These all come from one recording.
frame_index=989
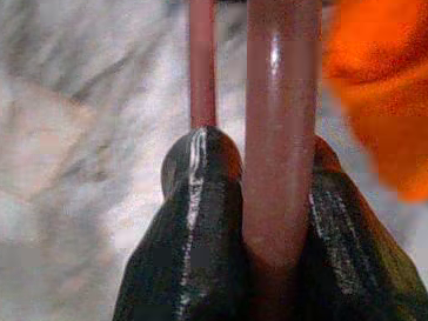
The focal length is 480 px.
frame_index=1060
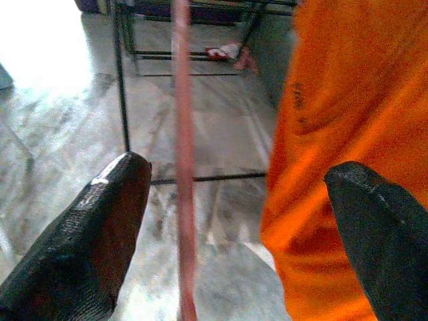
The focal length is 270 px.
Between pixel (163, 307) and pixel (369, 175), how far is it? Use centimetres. 77 centimetres
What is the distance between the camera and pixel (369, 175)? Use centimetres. 8 centimetres
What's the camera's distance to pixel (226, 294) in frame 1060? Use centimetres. 77 centimetres
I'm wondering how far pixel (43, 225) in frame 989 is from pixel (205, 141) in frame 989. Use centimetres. 82 centimetres
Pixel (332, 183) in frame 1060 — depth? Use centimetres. 9 centimetres
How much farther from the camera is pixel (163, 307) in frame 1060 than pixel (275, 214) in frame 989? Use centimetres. 66 centimetres
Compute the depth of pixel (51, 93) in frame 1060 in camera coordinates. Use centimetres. 115 centimetres
